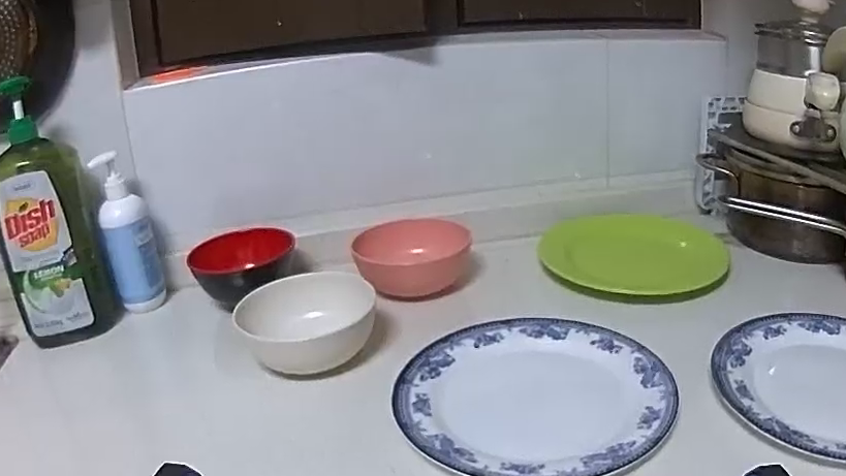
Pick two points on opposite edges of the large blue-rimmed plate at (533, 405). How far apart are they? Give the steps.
True span ≈ 21.6 cm
Edge pixels: (393, 404), (678, 404)
Span in pixels = 678 - 393 = 285 px
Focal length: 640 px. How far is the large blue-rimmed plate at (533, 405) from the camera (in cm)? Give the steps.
Distance from the camera = focal length × true span / span in pixels = 640 × 21.6 / 285 = 48.5 cm
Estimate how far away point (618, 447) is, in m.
0.420
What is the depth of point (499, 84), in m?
0.733
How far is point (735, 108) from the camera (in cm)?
77.9
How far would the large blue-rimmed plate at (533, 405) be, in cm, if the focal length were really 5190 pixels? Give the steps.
Distance from the camera = focal length × true span / span in pixels = 5190 × 21.6 / 285 = 393.3 cm
